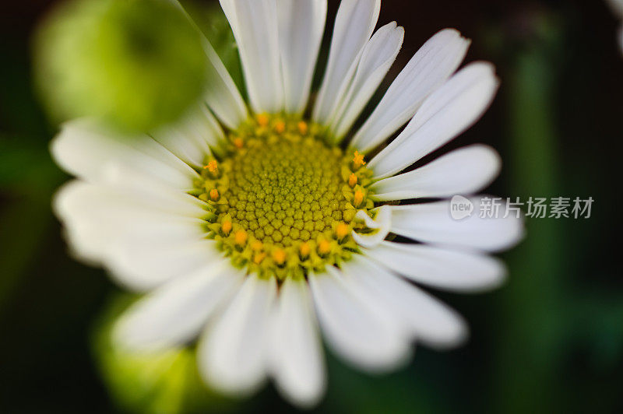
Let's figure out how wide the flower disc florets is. 0.6 inches.
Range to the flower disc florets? 3.3 inches.
